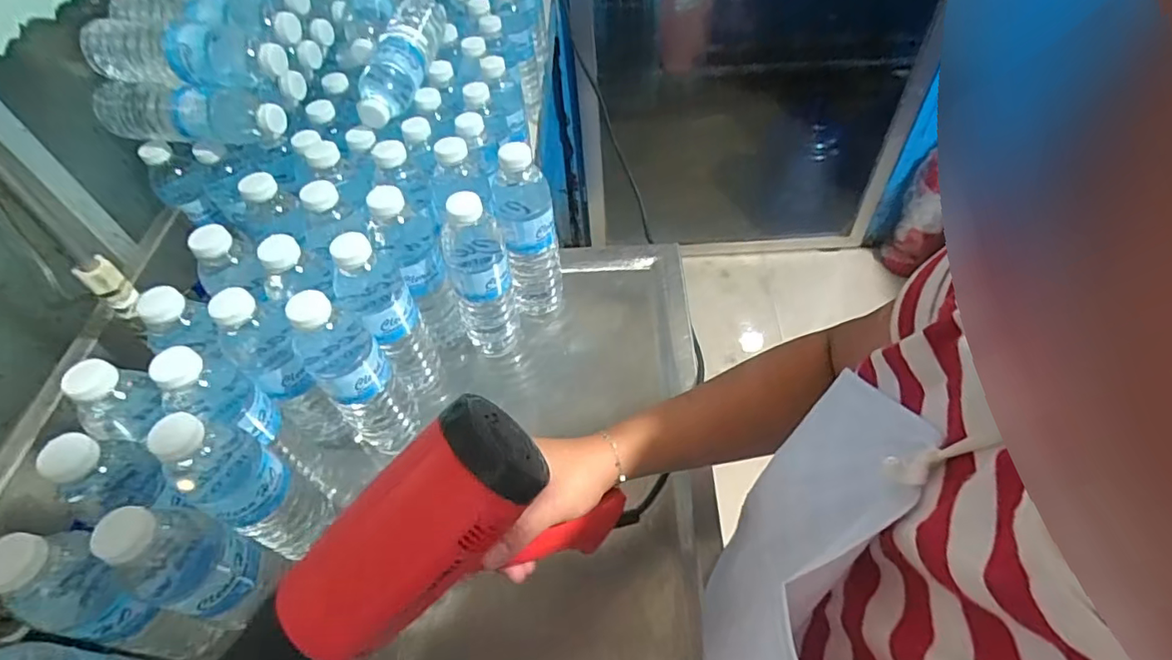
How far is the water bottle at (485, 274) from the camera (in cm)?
57.3
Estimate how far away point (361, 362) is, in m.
0.477
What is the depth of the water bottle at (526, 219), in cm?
60.6
